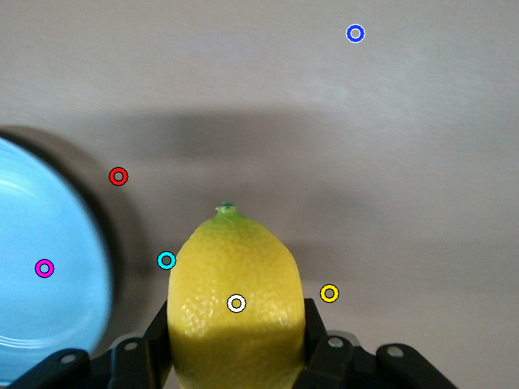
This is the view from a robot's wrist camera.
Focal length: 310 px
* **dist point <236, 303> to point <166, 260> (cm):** 13.5
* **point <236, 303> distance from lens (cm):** 10.9
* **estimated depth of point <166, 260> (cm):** 22.9
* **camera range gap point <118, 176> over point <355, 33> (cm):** 3.7
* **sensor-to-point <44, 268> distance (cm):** 23.1
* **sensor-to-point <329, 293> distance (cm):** 22.1
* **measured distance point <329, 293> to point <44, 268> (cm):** 21.0
